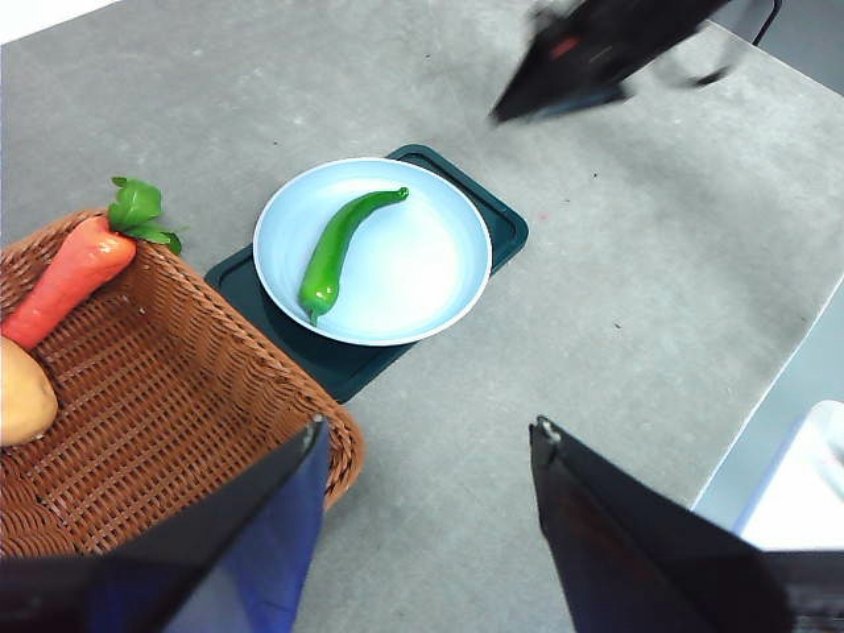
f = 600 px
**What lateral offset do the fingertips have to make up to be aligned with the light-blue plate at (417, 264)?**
Left by 0.013 m.

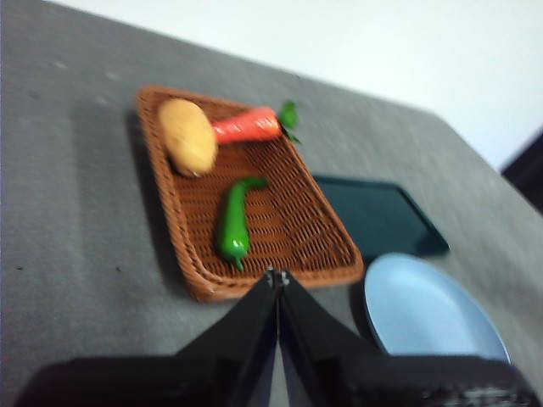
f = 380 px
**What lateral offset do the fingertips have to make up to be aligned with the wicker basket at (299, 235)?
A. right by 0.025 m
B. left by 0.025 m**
A. right by 0.025 m

